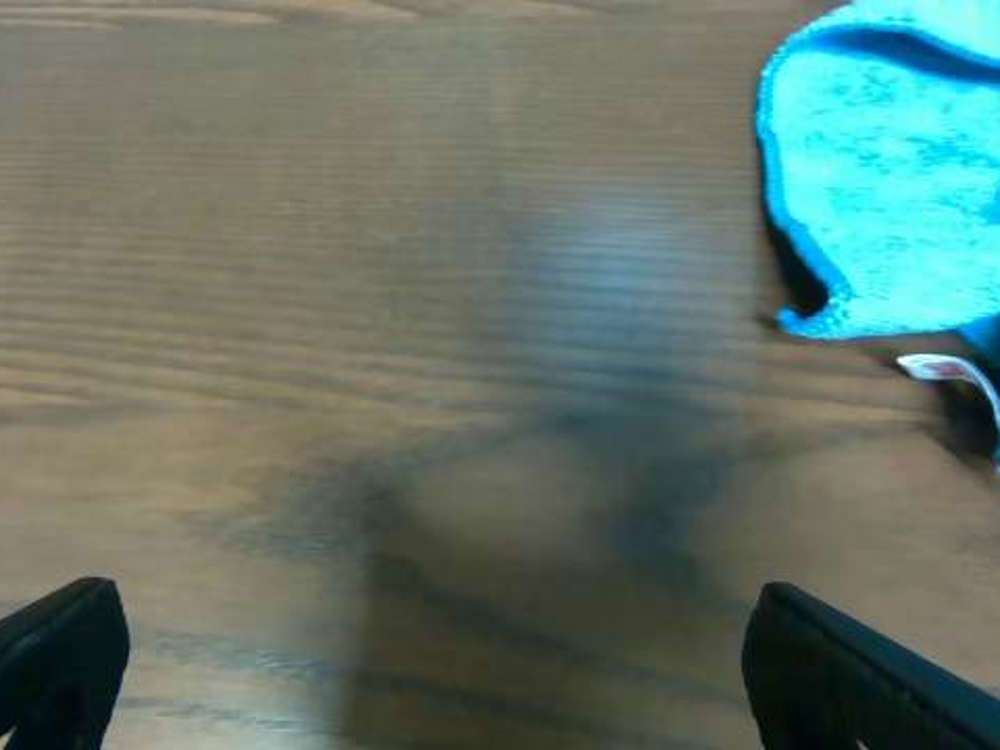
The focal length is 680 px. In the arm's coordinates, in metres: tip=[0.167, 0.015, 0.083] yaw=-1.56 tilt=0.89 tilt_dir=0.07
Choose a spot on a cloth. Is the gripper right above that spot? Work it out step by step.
Cloth: pixel (926, 105)
Where the gripper would land: (448, 650)
Gap right in the picture: about 0.173 m
Gap up in the picture: about 0.182 m
Picture right, in the arm's axes = (cos(yaw), sin(yaw)) = (cos(-1.56), sin(-1.56)) = (0.011, -1.000)
Picture up, in the arm's axes = (-sin(yaw), cos(yaw)) = (1.000, 0.011)
Move = gap right * picture right + gap up * picture up = 0.173 * (0.011, -1.000) + 0.182 * (1.000, 0.011) = (0.184, -0.171) m
Goal = tip + move = (0.167, 0.015) + (0.184, -0.171) = (0.351, -0.156) m
Distance to move = sqrt(0.184^2 + (-0.171)^2) = 0.251 m
Lined up (within 0.02 m)? 0.251 >= 0.02, so no
